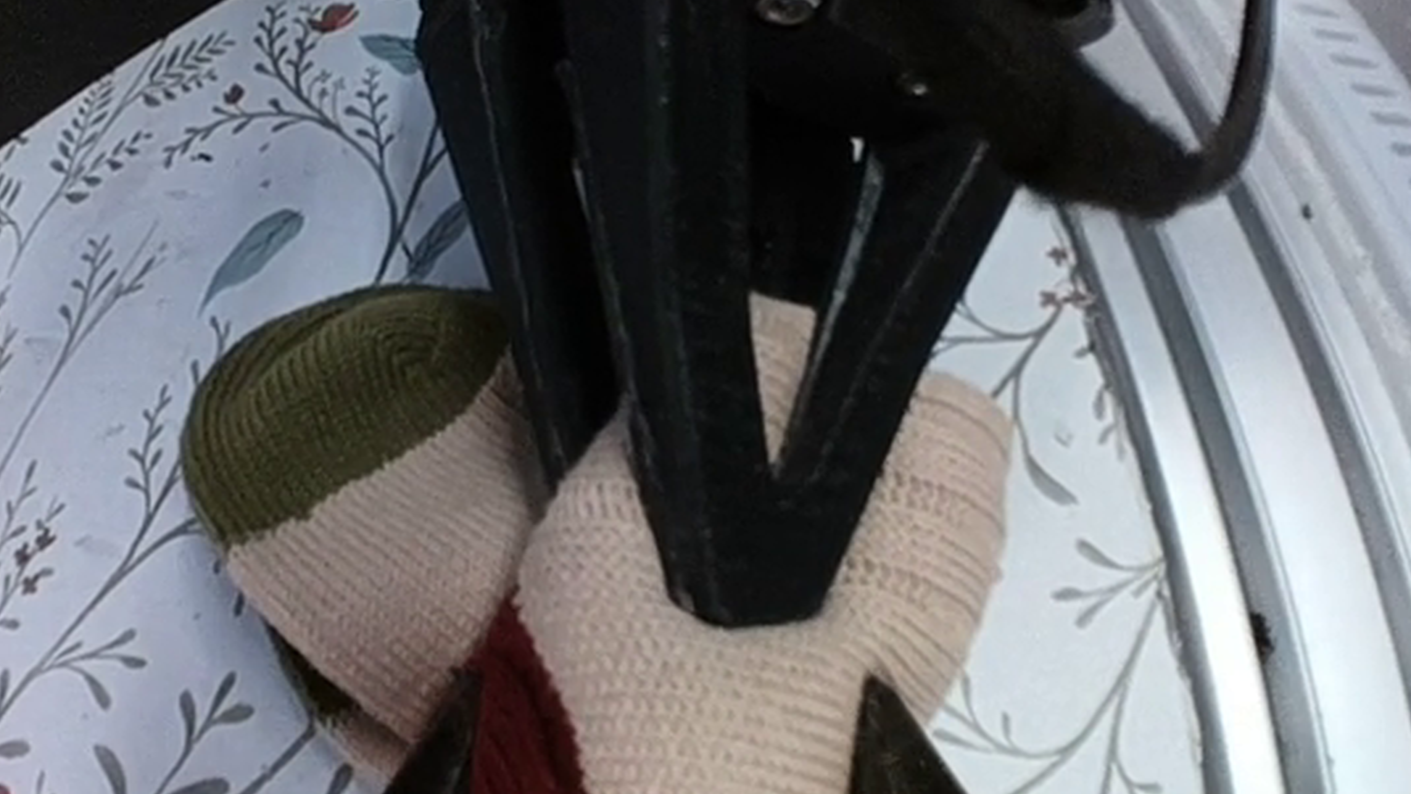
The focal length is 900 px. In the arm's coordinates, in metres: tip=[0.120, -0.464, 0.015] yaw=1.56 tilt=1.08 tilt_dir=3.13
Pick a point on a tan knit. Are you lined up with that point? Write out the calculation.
Tan knit: pixel (713, 734)
Where the gripper would land if it went straight down: (675, 726)
Offset right in the picture ≈ 0.003 m
Offset up in the picture ≈ -0.003 m
Picture right, in the arm's axes = (cos(yaw), sin(yaw)) = (cos(1.56), sin(1.56)) = (0.011, 1.000)
Picture up, in the arm's axes = (-sin(yaw), cos(yaw)) = (-1.000, 0.011)
Move = offset right · picture right + offset up · picture up = 0.003 · (0.011, 1.000) + (-0.003) · (-1.000, 0.011) = (0.003, 0.003) m
New position = tip + move = (0.120, -0.464) + (0.003, 0.003) = (0.123, -0.461) m
Distance to move = √(0.003² + 0.003²) = 0.004 m
Lined up (within 0.02 m)? 0.004 < 0.02, so yes
